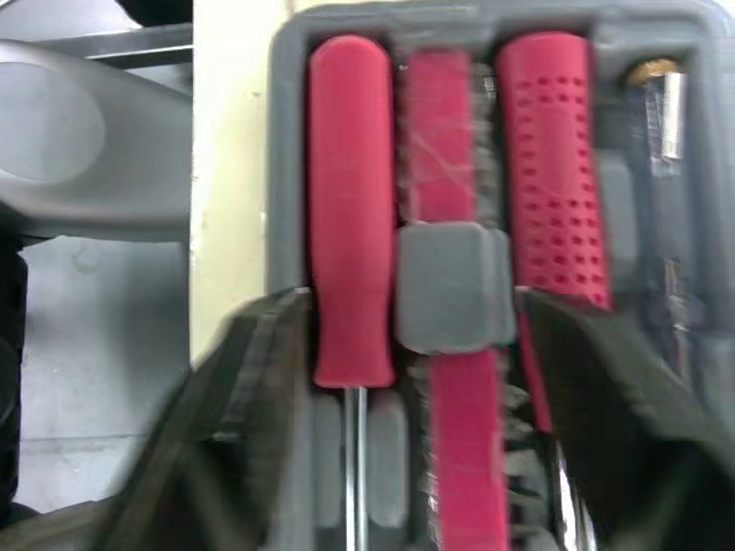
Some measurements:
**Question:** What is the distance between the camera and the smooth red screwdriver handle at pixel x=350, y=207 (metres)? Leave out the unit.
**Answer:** 0.112

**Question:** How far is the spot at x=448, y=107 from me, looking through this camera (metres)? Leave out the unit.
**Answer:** 0.116

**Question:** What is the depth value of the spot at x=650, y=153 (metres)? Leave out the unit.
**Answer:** 0.114

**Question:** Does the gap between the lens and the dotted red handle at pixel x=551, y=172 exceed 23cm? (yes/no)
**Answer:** no

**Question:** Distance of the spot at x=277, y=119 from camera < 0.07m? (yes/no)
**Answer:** no

